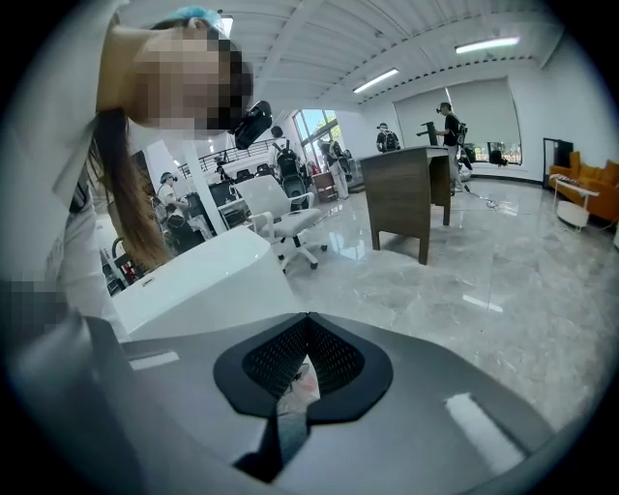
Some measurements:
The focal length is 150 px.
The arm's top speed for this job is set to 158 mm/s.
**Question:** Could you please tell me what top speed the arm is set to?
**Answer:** The arm's top speed is set to 158 mm/s.

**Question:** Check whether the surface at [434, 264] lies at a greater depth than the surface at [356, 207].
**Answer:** Nope.

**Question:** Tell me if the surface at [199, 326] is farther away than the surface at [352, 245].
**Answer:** Nope.

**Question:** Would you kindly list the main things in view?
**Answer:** People, office chair, wooden desk, orange sofa, white table, ceiling lights, black gripper jaws.

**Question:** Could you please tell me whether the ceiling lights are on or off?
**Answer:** The ceiling lights are on.

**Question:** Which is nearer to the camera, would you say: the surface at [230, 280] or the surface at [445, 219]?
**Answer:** The surface at [230, 280].

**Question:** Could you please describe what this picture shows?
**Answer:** A wide-angle view from a gripper shows a bright room with a shiny tiled floor, a wooden desk, chairs, an orange sofa and several people, one of them leaning in close with a blurred face.

